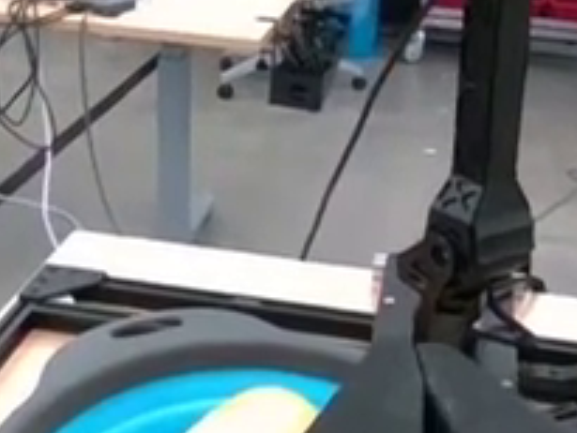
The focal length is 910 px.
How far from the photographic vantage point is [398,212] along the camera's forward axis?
3068mm

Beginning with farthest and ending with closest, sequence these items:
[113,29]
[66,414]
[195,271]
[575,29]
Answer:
[575,29] → [113,29] → [195,271] → [66,414]

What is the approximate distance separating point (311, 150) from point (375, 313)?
267.4 cm

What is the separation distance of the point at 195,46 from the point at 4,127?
1.571m

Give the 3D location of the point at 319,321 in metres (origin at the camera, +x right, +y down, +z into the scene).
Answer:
(0.030, 0.098, 0.844)

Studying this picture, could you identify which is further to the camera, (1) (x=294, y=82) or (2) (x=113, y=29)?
(1) (x=294, y=82)

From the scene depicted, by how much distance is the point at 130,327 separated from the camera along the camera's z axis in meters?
0.410

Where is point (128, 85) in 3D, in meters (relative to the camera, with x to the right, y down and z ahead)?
(-0.679, -0.556, 3.941)

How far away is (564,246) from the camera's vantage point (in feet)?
9.686

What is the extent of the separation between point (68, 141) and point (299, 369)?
10.304 feet

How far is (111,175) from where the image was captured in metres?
3.192

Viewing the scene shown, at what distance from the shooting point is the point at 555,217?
10.248 feet

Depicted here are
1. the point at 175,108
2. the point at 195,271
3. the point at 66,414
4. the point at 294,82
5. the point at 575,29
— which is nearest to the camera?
the point at 66,414

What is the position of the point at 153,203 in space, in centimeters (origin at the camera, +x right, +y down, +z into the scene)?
(-44.1, -4.0, 303.2)

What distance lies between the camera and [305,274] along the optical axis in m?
0.929

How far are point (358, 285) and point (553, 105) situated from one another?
3.510 m

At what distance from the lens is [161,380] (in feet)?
1.297

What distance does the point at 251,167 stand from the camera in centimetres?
333.5

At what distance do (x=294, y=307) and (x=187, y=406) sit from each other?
0.466m

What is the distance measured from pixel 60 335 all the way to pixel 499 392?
0.759m

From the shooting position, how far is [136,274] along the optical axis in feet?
2.980

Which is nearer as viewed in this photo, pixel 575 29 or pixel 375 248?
pixel 375 248
